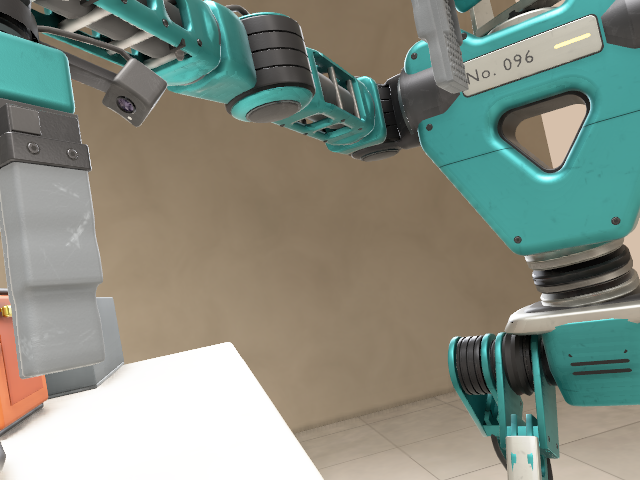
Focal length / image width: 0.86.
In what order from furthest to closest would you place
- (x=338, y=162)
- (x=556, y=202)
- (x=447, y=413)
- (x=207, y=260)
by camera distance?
(x=338, y=162), (x=207, y=260), (x=447, y=413), (x=556, y=202)

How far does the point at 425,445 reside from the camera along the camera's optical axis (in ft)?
8.61

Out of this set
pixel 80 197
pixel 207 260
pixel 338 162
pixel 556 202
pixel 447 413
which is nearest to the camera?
pixel 80 197

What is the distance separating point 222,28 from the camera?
0.43m

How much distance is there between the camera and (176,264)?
126.76 inches

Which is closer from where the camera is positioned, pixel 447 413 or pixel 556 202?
pixel 556 202

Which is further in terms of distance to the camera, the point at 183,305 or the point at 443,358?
the point at 443,358

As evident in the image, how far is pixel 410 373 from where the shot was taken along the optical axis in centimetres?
344.9

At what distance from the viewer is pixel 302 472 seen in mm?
336

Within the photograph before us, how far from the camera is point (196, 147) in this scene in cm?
331.2

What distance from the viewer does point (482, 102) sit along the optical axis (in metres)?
0.67

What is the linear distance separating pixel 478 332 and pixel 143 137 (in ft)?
7.88

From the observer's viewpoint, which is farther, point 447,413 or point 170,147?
point 170,147

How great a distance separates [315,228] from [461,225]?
975 millimetres

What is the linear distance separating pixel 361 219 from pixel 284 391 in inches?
45.15

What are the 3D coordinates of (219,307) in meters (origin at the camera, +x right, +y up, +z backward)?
(-0.589, -0.396, -3.246)

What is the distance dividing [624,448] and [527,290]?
5.274ft

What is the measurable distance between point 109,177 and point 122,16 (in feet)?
10.07

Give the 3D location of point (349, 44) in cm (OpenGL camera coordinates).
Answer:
(19.1, 126.5, -358.4)

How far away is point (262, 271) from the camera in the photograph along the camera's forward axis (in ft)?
10.89

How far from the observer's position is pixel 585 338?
0.65 m

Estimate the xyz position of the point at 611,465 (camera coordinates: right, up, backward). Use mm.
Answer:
(1067, -825, -2027)

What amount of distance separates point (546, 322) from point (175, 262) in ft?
9.11
